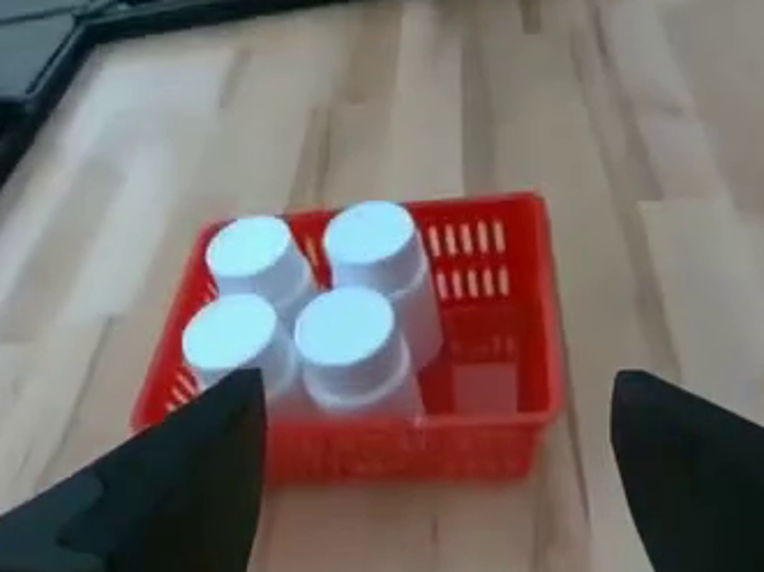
1. Estimate depth: the red slotted plastic basket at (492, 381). In inches, please.
12.6 in
2. In this picture, the red slotted plastic basket is left of the gripper or right?
right
